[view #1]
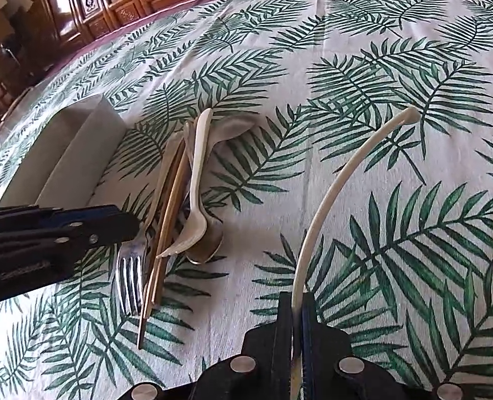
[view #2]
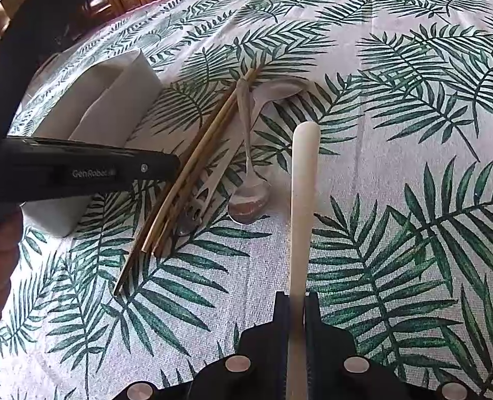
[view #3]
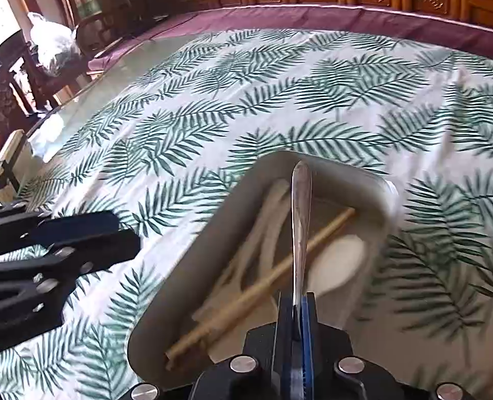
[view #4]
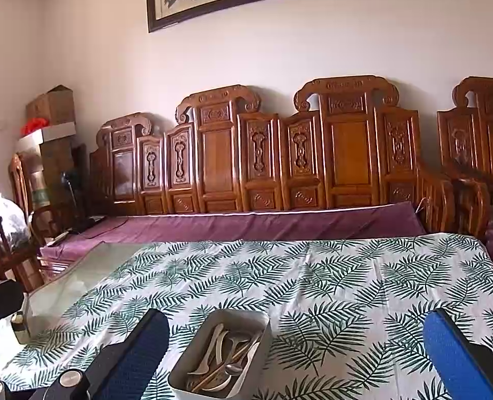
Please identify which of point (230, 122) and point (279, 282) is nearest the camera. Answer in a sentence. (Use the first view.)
Point (279, 282) is nearer.

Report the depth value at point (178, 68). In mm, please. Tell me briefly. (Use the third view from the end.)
357 mm, roughly.

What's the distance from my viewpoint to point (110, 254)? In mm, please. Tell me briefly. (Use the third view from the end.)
Somewhere near 217 mm.

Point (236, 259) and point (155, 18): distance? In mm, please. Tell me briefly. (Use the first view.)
About 1307 mm apart.

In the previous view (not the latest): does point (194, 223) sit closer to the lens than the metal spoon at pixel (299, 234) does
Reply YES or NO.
NO.

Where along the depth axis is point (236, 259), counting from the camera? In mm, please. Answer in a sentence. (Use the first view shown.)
I'd estimate 196 mm.

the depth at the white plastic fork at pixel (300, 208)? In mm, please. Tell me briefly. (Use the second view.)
About 133 mm from the camera.

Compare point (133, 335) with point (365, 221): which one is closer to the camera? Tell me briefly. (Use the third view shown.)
Looks like point (133, 335).

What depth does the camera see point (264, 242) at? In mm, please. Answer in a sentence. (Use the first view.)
It's about 195 mm away.

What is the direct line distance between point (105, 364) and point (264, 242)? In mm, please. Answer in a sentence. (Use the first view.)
They're about 144 mm apart.

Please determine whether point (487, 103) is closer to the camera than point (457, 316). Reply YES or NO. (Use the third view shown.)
NO.

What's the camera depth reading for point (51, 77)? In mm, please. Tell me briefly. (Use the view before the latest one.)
About 1423 mm from the camera.

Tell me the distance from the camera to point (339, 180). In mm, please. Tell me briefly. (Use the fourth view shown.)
About 1484 mm from the camera.

